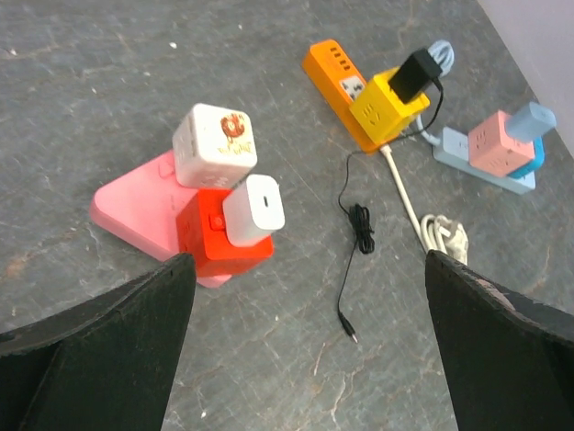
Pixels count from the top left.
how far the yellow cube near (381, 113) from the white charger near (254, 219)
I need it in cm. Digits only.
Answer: 24.7
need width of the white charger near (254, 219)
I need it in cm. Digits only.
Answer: 4.7
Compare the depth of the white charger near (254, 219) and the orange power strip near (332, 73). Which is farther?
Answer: orange power strip
